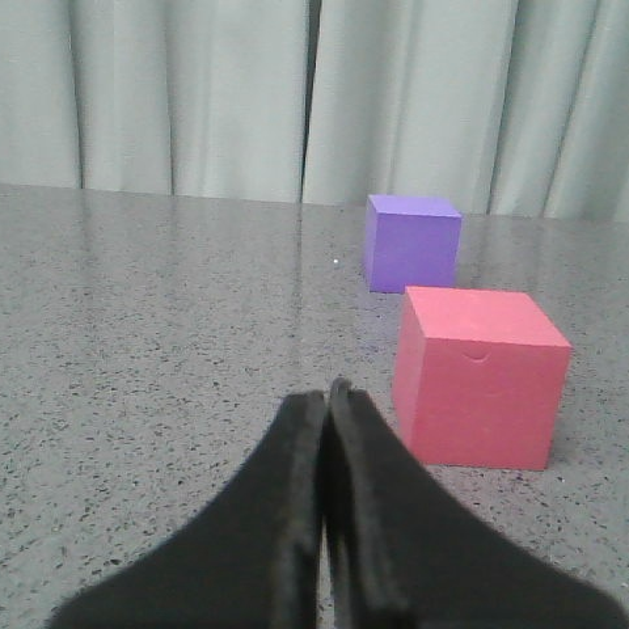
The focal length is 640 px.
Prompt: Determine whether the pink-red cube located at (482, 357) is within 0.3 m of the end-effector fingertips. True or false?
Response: True

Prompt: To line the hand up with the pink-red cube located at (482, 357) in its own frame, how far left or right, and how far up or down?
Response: It's 67 mm to the right and 47 mm down in the gripper's frame.

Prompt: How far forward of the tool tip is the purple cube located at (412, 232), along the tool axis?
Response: Roughly 346 mm.

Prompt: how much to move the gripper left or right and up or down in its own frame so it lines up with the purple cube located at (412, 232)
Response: To center the purple cube located at (412, 232) on the tool axis, the gripper moves 67 mm to the right and 52 mm down.

